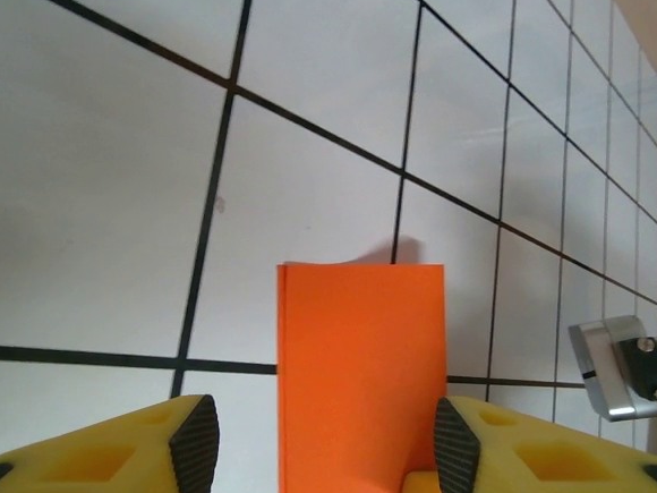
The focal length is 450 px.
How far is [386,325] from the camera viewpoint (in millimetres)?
213

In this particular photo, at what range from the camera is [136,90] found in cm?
14.1

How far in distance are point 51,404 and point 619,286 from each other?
496 mm

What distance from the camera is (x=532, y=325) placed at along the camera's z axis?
0.318 m

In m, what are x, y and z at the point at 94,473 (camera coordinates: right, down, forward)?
(-0.039, 0.037, 0.072)

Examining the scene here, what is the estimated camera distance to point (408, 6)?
239 millimetres

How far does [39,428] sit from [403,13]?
239mm

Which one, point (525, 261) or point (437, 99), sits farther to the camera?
point (525, 261)

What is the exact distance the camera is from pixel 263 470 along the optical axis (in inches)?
6.48

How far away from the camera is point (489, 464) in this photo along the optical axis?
6.6 centimetres

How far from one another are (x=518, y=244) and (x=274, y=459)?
0.221m

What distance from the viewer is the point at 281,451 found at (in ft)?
0.560

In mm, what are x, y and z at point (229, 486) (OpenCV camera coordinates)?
(-35, 85, 155)

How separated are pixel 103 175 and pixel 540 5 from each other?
0.361 m

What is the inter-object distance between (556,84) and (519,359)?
0.226 metres

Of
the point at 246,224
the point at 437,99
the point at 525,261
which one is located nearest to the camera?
the point at 246,224

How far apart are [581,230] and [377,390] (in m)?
0.279

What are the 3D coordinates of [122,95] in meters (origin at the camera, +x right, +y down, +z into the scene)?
(-0.064, -0.047, 0.138)

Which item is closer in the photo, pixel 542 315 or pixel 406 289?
pixel 406 289

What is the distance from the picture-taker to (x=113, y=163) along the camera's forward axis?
13.5 cm

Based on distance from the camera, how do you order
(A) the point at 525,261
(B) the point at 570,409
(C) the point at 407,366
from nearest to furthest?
(C) the point at 407,366 < (A) the point at 525,261 < (B) the point at 570,409

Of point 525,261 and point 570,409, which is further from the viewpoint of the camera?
point 570,409

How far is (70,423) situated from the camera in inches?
4.86
